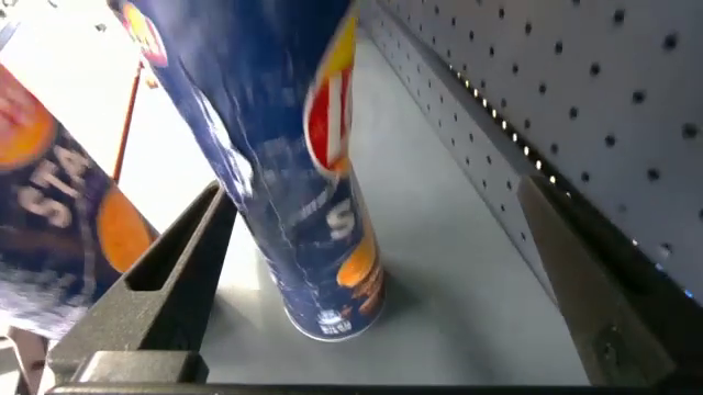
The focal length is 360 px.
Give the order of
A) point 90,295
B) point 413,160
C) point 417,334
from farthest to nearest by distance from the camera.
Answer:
point 413,160
point 417,334
point 90,295

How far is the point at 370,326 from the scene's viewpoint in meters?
0.23

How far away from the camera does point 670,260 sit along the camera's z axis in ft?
0.54

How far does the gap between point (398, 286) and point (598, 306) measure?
0.562 feet

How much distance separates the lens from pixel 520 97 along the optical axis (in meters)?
0.22

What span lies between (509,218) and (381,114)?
0.565 feet

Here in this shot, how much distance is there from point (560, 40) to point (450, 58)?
0.11 metres

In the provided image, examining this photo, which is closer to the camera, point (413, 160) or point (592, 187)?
point (592, 187)

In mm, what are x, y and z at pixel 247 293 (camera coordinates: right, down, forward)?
(-73, 68, 258)

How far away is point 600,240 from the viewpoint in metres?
0.09

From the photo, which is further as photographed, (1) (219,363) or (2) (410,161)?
(2) (410,161)

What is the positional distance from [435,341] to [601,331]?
6.05 inches

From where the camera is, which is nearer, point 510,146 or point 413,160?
point 510,146

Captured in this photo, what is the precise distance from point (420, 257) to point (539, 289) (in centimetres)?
8.0

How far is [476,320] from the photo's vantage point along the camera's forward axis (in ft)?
0.74

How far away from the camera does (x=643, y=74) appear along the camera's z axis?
0.15 meters

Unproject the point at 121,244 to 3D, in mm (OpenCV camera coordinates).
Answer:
(-107, 22, 168)

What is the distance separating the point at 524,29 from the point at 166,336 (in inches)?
9.00

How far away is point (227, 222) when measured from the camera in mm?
114

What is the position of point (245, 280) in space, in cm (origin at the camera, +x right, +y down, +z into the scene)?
(-7.6, 6.1, 26.5)

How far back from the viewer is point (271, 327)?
24.0cm

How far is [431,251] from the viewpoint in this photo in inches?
10.26

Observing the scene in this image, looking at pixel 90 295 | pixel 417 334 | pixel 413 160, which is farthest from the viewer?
pixel 413 160
